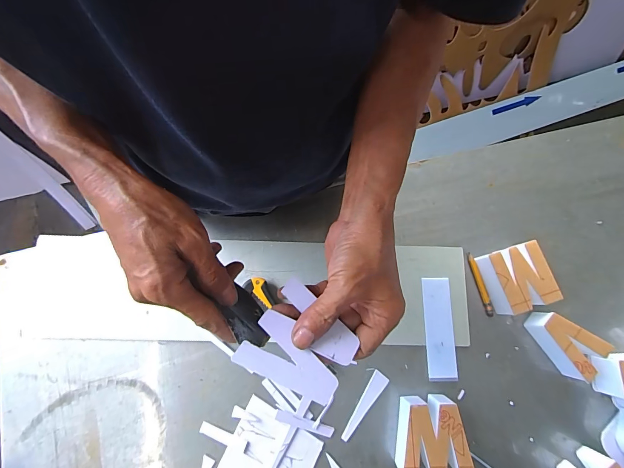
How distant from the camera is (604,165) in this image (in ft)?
1.64

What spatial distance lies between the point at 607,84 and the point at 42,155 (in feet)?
7.15

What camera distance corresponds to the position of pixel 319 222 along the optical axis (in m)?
0.48

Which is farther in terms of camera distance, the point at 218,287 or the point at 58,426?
the point at 58,426

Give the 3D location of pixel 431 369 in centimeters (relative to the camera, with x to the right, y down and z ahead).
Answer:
(16.1, 18.2, 44.1)

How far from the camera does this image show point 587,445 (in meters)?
0.43

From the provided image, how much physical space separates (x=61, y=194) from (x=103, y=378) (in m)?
0.98

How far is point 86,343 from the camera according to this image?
17.38 inches

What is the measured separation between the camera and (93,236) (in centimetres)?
47.7

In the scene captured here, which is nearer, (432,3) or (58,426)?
(432,3)

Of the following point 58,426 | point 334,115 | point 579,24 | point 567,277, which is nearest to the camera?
point 334,115

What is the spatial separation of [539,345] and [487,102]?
119.0cm

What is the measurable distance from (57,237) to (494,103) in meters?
1.51

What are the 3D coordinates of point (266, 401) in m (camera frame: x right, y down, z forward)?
(-0.060, 0.220, 0.429)

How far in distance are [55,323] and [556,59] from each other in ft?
5.78

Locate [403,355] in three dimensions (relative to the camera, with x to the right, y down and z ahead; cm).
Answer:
(12.5, 16.5, 44.8)

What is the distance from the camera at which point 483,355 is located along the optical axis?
453mm

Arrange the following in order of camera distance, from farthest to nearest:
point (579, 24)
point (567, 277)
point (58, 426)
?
1. point (579, 24)
2. point (567, 277)
3. point (58, 426)

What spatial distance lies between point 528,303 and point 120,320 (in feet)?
1.78

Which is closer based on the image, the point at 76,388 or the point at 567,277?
the point at 76,388

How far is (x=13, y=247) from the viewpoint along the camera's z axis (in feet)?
3.97

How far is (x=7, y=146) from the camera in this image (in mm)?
1003

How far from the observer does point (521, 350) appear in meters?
0.46
